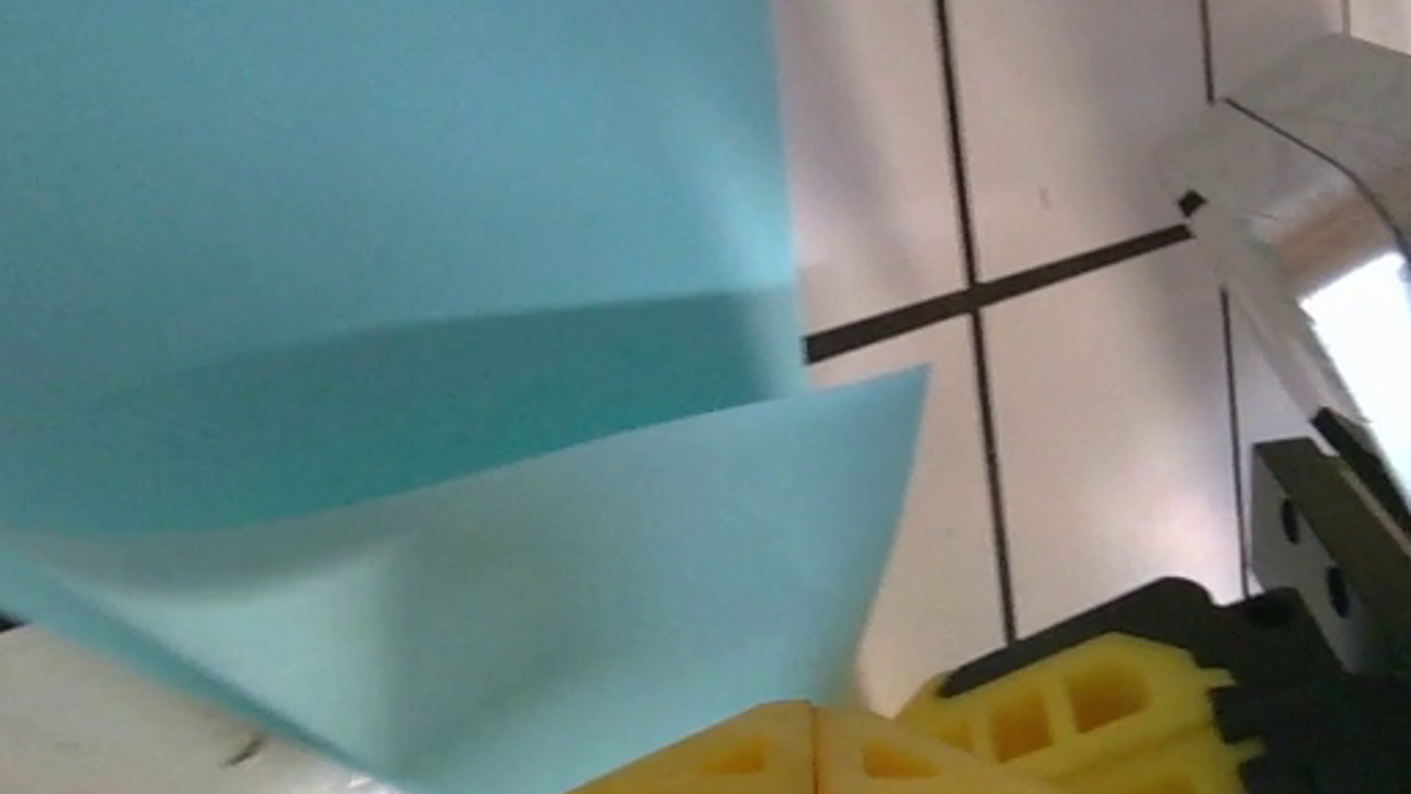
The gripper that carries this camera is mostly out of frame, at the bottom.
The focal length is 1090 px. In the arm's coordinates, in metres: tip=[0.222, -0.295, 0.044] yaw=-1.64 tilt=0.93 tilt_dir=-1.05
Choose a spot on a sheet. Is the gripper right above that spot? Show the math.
Sheet: at (325, 116)
Spot straight below the gripper: (554, 683)
Error right in the image ≈ -0.025 m
Error up in the image ≈ 0.057 m
Image right, in the arm's axes = (cos(yaw), sin(yaw)) = (cos(-1.64), sin(-1.64)) = (-0.069, -0.998)
Image up, in the arm's axes = (-sin(yaw), cos(yaw)) = (0.998, -0.069)
Move = error right * image right + error up * image up = -0.025 * (-0.069, -0.998) + 0.057 * (0.998, -0.069) = (0.059, 0.021) m
New position = tip + move = (0.222, -0.295) + (0.059, 0.021) = (0.281, -0.274) m
Distance to move = sqrt(0.059^2 + 0.021^2) = 0.063 m
Lined up (within 0.02 m)? 0.063 >= 0.02, so no
